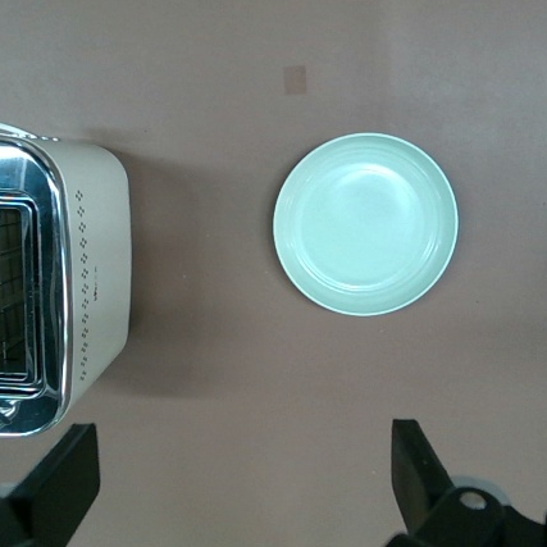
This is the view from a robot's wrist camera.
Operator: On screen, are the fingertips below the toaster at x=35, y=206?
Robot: Yes.
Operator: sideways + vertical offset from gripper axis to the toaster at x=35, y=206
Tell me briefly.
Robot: Move the gripper 17.5 cm left and 7.3 cm up.
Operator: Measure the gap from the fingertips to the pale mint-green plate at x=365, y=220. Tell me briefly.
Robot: Around 40.9 cm to the pale mint-green plate.
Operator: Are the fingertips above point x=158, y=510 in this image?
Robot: Yes.
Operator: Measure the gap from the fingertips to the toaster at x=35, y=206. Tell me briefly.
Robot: Around 28.9 cm to the toaster.
